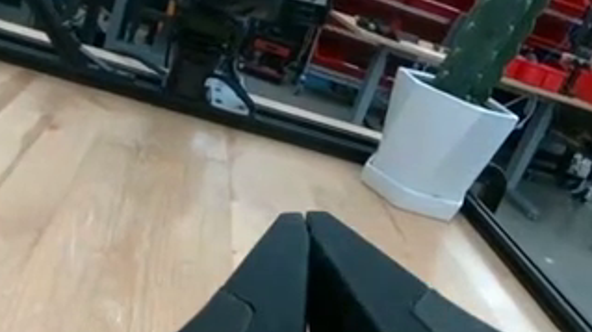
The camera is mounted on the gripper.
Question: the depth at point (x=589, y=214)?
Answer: about 4.312 metres

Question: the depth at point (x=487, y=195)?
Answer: about 0.842 metres

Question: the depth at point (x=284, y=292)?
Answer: about 0.074 metres

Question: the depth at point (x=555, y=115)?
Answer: about 3.963 metres

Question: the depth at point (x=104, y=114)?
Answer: about 0.657 metres

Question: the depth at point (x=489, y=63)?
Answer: about 0.669 metres

